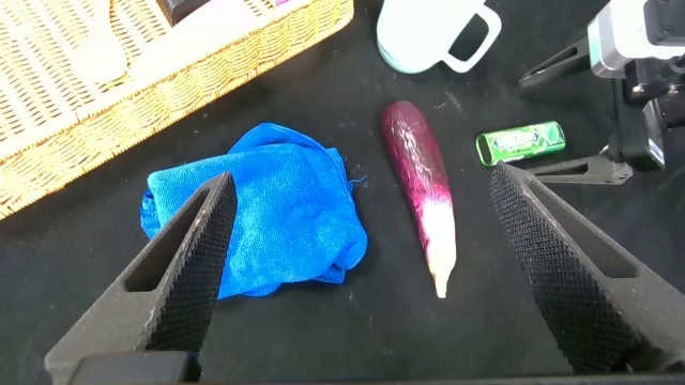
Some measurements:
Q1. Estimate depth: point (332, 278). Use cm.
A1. approx. 27.9 cm

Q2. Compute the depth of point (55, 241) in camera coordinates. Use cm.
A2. approx. 27.1 cm

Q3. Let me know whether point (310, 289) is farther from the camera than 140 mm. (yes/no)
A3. yes

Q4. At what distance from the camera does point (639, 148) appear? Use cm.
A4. approx. 23.8 cm

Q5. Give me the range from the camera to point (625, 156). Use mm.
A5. approx. 246 mm

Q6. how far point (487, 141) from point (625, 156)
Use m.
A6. approx. 0.107 m

